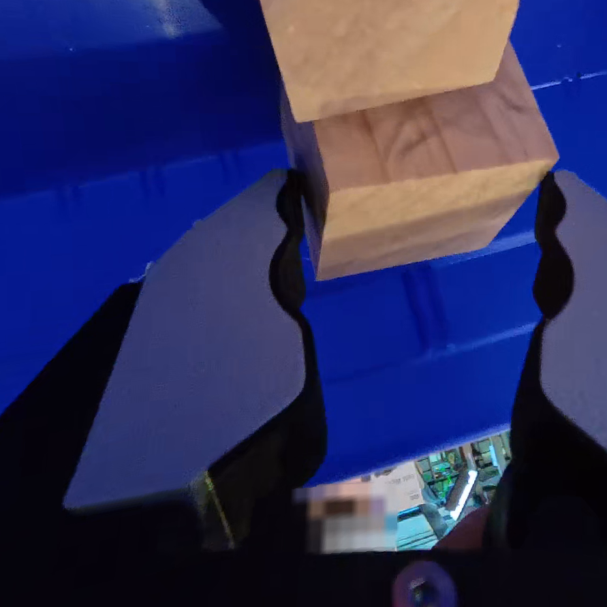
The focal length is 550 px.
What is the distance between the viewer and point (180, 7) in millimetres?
115

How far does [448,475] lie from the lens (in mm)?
3764

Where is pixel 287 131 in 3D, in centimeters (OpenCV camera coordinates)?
(-0.3, -4.6, 14.2)

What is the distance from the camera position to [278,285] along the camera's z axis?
97 millimetres

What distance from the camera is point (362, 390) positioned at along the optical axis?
0.158 meters

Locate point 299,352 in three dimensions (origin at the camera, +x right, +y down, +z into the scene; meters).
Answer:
(0.000, 0.006, 0.081)

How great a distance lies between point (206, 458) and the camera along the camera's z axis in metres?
0.071

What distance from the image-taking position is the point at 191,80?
5.44 inches

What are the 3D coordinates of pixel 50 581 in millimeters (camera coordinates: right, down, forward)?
(-23, 26, 65)

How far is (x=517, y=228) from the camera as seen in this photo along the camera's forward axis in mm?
157

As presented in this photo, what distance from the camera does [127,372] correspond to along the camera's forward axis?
0.083m

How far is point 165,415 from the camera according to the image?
3.03 inches
